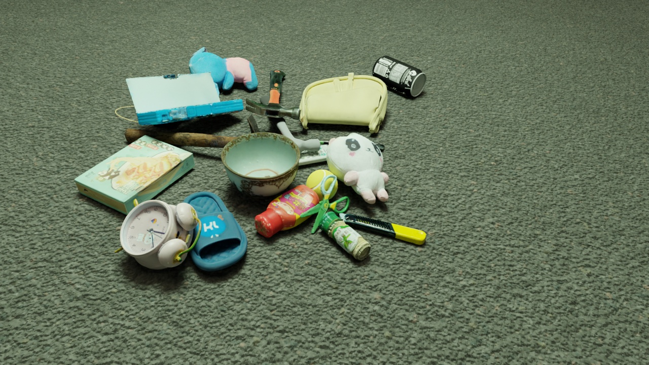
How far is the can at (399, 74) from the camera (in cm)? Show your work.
Edge pixels: (373, 66), (423, 87)
Real size ≈ 16.0 cm
Size in the image = √((423 − 373)² + (87 − 66)²) = 54 px
Focal length ≈ 470 px
Depth = focal length × real size / size in the image = 470 × 16.0 / 54 = 139.3 cm
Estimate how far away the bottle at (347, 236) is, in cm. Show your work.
Edge pixels: (323, 217), (368, 256)
Real size ≈ 11.1 cm
Size in the image = √((368 − 323)² + (256 − 217)²) = 60 px
Depth = focal length × real size / size in the image = 470 × 11.1 / 60 = 87.0 cm
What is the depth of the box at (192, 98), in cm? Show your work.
Edge pixels: (135, 109), (242, 100)
Real size ≈ 25.7 cm
Size in the image = √((242 − 135)² + (109 − 100)²) = 107 px
Depth = focal length × real size / size in the image = 470 × 25.7 / 107 = 112.9 cm
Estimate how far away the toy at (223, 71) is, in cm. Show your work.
Edge pixels: (188, 62), (257, 81)
Real size ≈ 20.2 cm
Size in the image = √((257 − 188)² + (81 − 62)²) = 72 px
Depth = focal length × real size / size in the image = 470 × 20.2 / 72 = 131.9 cm
